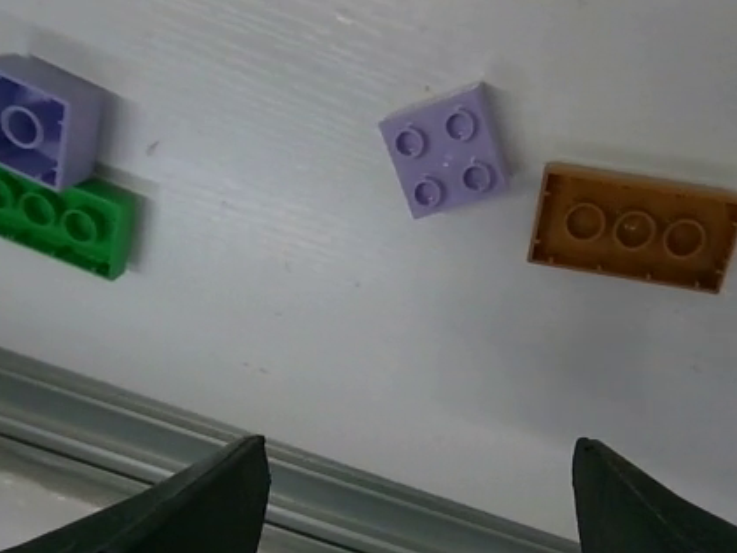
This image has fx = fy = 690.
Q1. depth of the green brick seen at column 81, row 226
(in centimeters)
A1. Approx. 24.9 cm

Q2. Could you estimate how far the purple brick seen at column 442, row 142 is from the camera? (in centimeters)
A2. Approx. 20.7 cm

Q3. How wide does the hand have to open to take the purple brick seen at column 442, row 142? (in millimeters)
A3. Approx. 32 mm

